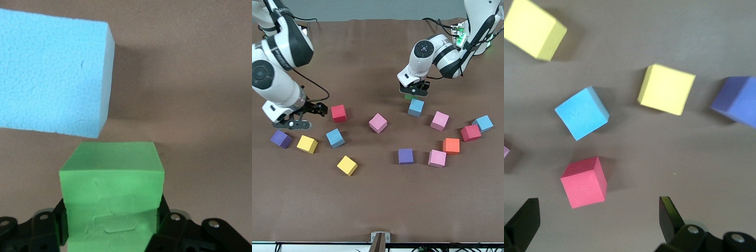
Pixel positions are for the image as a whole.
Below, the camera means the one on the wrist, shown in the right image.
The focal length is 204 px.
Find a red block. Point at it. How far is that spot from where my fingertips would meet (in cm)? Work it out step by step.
Where the fingertips would meet: at (599, 201), depth ≈ 16.4 cm
Red block: at (582, 183), depth ≈ 33.6 cm
Ahead = object depth − fingertip depth = 33.6 − 16.4 = 17.2 cm
Right of the fingertips ≈ -3.9 cm
Down from the fingertips ≈ 3.3 cm
Straight-line distance = √(ahead² + right² + down²) = √(17.2² + (-3.9)² + 3.3²) = 17.9 cm
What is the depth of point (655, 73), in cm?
28.8
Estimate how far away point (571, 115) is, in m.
0.310
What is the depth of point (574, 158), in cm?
38.8
